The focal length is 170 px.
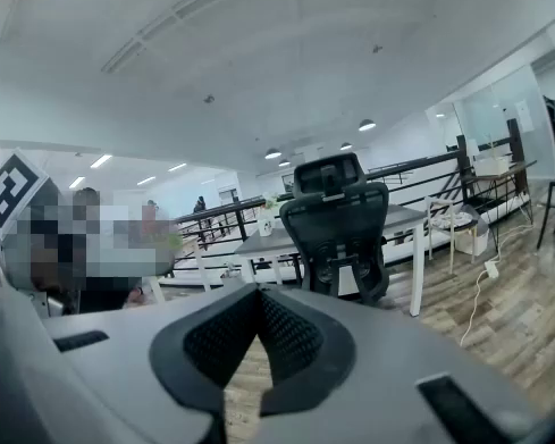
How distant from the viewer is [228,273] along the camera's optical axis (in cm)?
184.8

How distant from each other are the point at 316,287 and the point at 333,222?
394 millimetres

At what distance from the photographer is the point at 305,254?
2.967 ft

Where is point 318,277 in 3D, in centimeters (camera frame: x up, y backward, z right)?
(-30.6, -93.4, 22.5)

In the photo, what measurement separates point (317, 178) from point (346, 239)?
34.1cm

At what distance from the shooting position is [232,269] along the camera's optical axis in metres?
1.91

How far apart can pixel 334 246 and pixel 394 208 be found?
64.4 cm

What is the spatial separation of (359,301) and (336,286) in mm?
155

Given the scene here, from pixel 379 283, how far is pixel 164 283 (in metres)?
2.88

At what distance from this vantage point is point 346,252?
34.59 inches

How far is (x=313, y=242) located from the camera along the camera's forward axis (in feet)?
2.85

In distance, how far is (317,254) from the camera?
0.90 m

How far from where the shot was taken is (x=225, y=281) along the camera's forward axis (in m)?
1.77

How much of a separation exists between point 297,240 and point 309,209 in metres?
0.18

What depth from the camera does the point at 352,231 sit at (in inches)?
32.20

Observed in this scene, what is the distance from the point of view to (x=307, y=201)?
2.460 feet

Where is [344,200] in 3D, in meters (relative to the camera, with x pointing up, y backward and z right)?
(0.090, -0.735, 0.296)

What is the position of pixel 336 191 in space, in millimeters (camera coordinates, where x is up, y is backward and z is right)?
(120, -675, 240)
